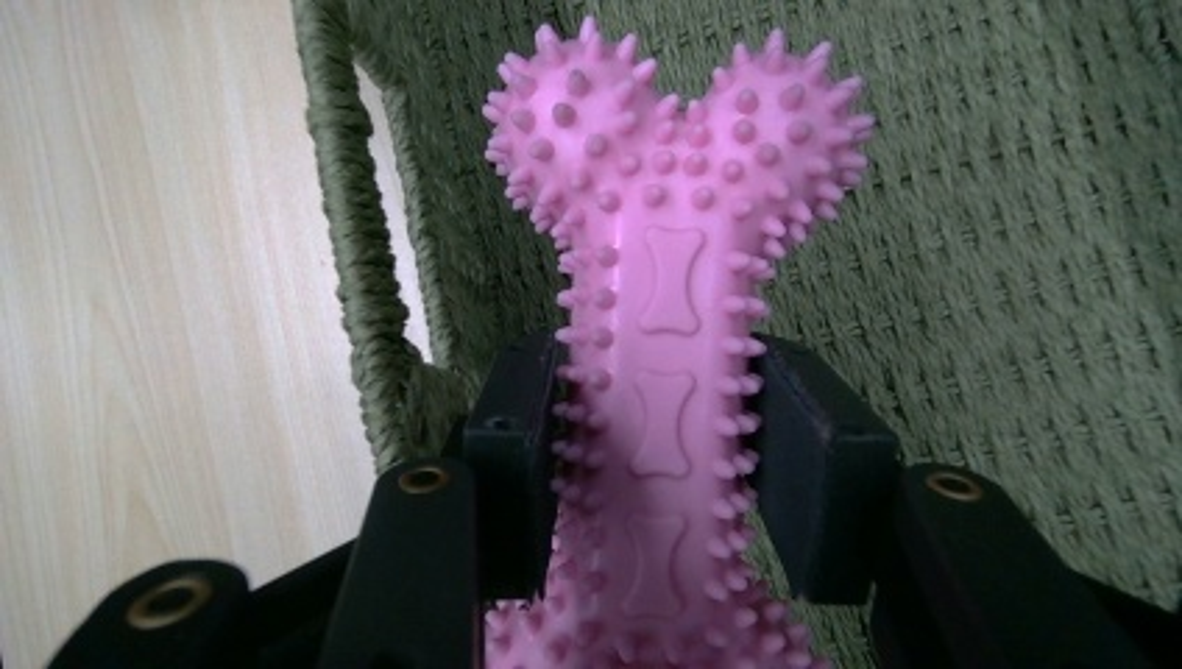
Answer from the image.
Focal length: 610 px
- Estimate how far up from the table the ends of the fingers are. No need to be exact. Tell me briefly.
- To bring its tips level with the table, the hand must descend 12 centimetres.
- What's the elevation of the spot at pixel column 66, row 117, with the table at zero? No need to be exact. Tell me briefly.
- Measured up from the table, the spot at pixel column 66, row 117 is at 0 centimetres.
